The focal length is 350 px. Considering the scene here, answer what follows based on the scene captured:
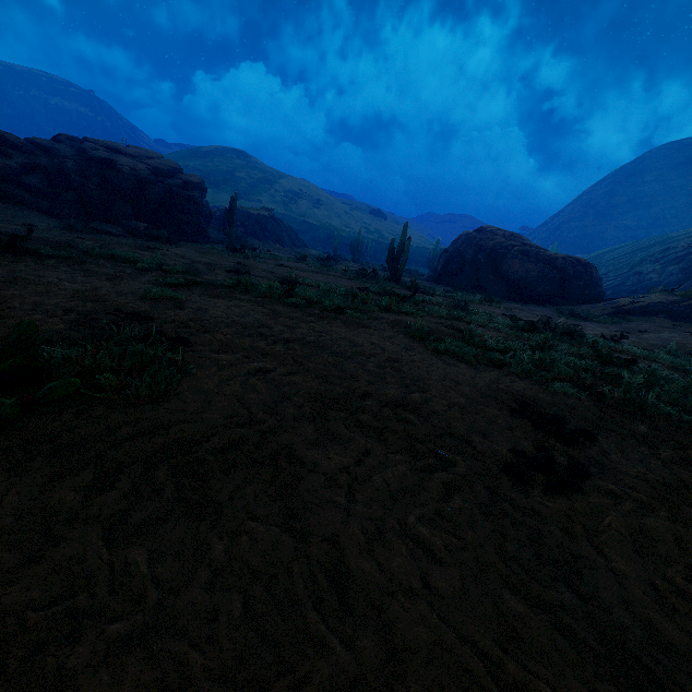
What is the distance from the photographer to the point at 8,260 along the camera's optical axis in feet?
21.1

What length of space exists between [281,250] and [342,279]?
20.0m

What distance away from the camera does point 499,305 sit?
1693 cm

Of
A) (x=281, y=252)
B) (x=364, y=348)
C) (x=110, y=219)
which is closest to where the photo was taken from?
(x=364, y=348)

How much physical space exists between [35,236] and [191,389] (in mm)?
11069

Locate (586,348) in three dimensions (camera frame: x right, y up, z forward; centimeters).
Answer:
(579, -6, 840)

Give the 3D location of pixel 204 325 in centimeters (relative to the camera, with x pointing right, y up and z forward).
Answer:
(-191, 27, 472)

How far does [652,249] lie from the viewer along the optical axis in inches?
1797

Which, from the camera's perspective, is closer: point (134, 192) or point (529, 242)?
point (134, 192)

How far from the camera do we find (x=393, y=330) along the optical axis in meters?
6.70

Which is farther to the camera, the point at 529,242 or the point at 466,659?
the point at 529,242

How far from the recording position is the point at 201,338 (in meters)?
4.17

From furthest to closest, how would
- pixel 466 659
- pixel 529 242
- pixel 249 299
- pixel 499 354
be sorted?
pixel 529 242, pixel 249 299, pixel 499 354, pixel 466 659

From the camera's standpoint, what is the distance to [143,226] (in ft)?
53.1

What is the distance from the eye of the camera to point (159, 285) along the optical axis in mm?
6778

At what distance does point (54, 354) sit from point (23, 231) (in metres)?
11.1

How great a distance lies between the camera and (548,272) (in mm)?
21089

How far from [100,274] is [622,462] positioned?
8.52m

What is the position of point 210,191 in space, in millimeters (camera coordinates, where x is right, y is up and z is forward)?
(-24760, 28177, 63688)

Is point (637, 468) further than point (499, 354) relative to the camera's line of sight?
No

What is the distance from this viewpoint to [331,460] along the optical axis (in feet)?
7.45

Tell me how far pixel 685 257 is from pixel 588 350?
1545 inches

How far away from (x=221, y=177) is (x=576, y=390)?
7665 centimetres
